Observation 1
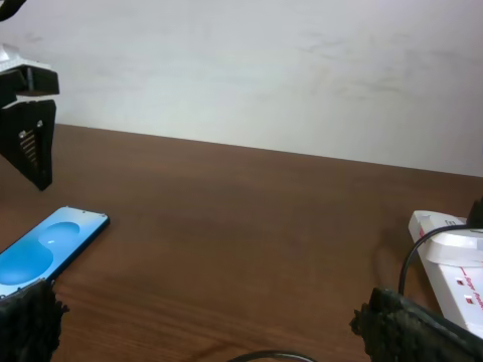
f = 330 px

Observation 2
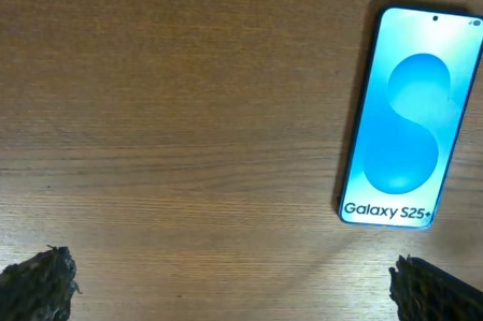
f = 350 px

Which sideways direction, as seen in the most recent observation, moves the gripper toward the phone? right
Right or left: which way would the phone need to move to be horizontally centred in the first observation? right
